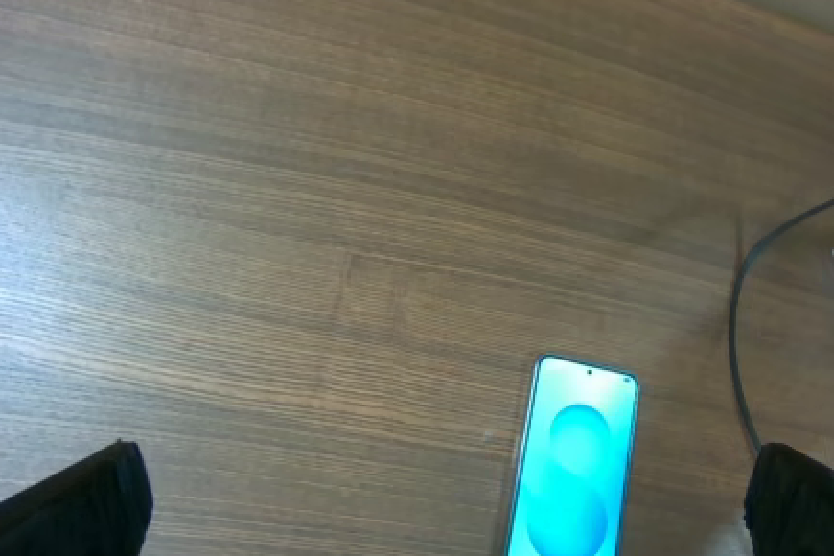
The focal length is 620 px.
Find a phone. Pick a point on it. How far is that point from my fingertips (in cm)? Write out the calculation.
Where the fingertips would meet: pixel (449, 476), depth ≈ 9.5 cm
Phone: pixel (566, 514), depth ≈ 37.3 cm
Forward = object depth - fingertip depth = 37.3 - 9.5 = 27.8 cm
Right of the fingertips ≈ 6.8 cm
Down from the fingertips ≈ 12.2 cm
Total distance = sqrt(forward^2 + right^2 + down^2) = sqrt(27.8^2 + 6.8^2 + 12.2^2) = 31.1 cm
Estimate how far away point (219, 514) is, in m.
0.334
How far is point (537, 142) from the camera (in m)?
0.437
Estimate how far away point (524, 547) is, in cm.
36.4
